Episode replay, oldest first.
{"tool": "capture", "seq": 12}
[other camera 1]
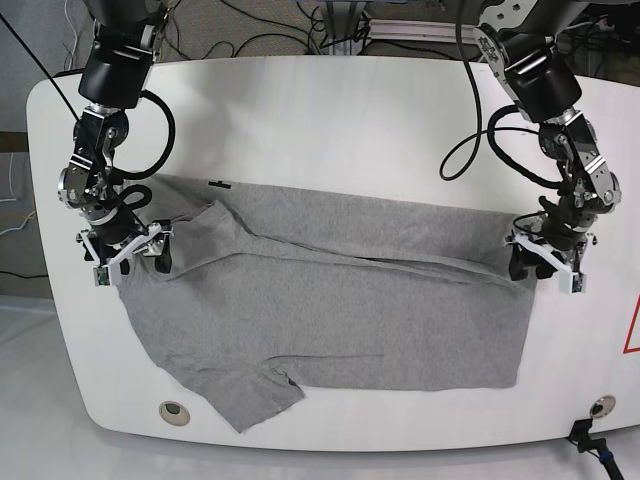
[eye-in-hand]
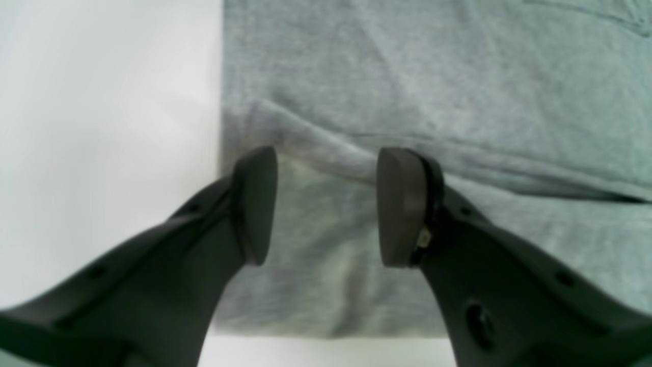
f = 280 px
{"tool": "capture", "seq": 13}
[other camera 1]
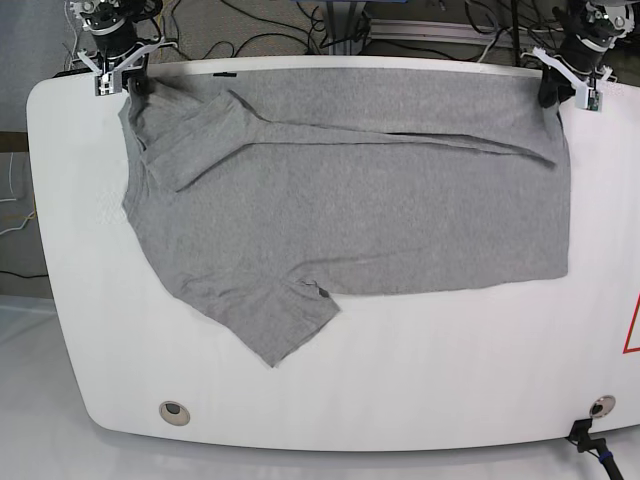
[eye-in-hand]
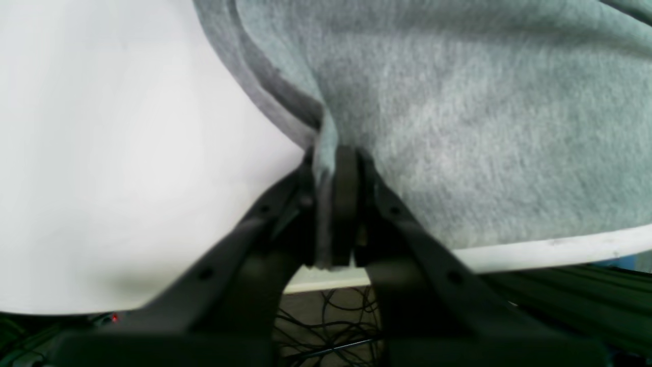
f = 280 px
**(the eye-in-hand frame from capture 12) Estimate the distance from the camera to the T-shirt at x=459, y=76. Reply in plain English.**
20.7 cm.

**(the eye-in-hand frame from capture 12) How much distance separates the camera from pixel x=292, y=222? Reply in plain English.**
Approximately 15.8 cm.

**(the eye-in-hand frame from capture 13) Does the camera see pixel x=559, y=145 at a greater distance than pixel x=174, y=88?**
yes

